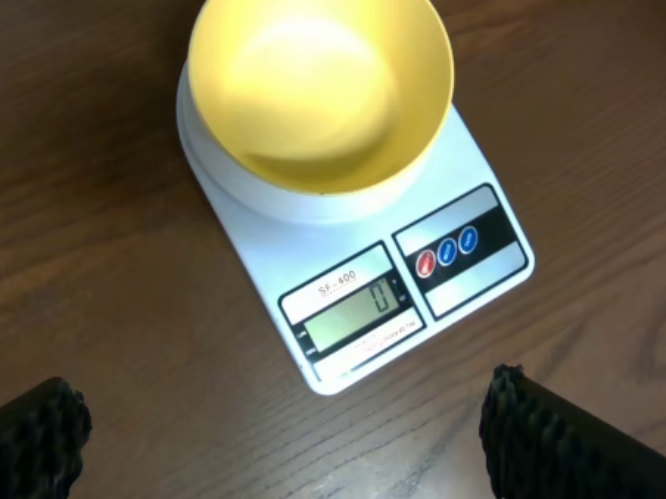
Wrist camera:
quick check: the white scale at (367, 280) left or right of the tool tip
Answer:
Right.
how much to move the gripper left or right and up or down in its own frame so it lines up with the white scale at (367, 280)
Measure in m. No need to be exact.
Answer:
Right 0.05 m, then down 0.07 m.
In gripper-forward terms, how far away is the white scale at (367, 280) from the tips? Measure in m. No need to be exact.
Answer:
0.16 m.
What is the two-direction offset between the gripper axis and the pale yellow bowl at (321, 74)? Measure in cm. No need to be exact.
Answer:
Right 2 cm, then up 4 cm.
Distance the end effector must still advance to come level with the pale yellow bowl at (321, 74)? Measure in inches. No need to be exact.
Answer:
8 in.
